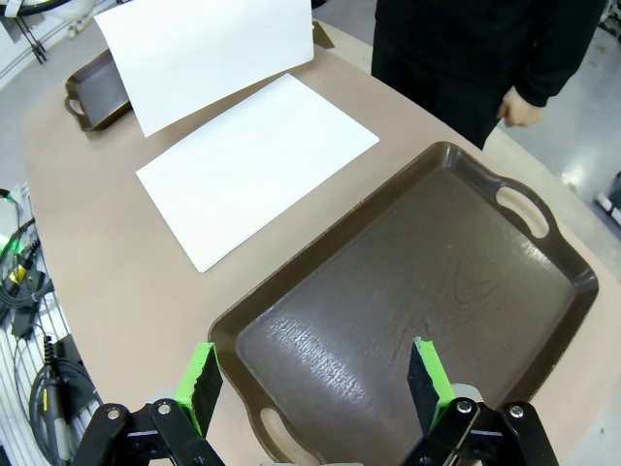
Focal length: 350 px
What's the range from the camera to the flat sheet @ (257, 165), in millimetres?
488
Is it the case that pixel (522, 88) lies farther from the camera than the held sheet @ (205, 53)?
yep
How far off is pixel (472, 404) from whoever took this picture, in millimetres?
87
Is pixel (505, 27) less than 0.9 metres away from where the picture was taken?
yep
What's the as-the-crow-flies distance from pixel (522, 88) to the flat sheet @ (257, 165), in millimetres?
490
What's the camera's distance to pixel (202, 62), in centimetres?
42.2
